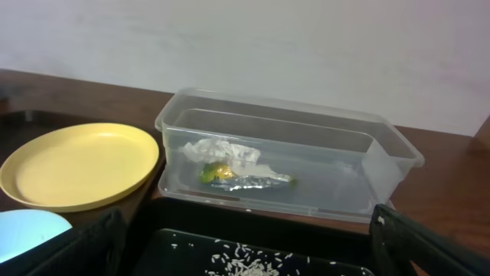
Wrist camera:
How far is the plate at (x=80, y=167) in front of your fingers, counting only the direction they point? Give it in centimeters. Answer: 22.2 cm
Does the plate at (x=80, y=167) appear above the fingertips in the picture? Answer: yes
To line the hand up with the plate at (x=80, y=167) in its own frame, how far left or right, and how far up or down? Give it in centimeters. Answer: left by 22.8 cm and down by 11.1 cm
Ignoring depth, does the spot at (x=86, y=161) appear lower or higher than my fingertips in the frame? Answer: higher
